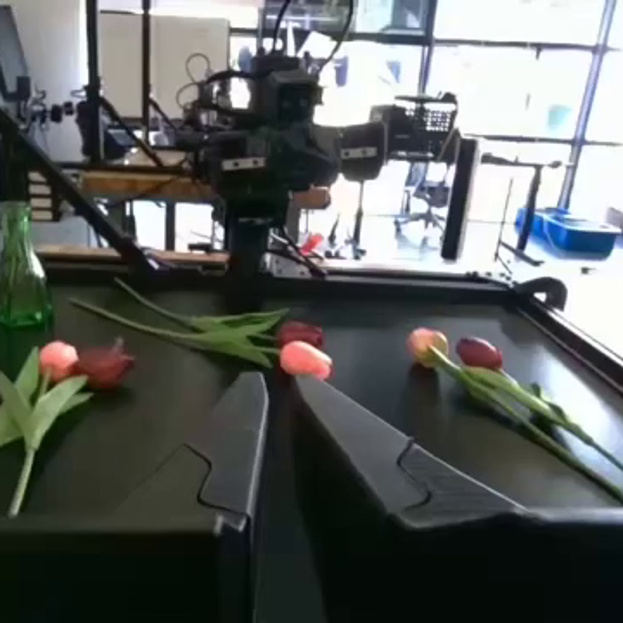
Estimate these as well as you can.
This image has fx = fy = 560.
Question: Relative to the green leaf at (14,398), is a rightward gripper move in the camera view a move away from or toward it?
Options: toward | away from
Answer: away from

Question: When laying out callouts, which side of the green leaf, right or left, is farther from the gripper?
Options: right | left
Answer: left

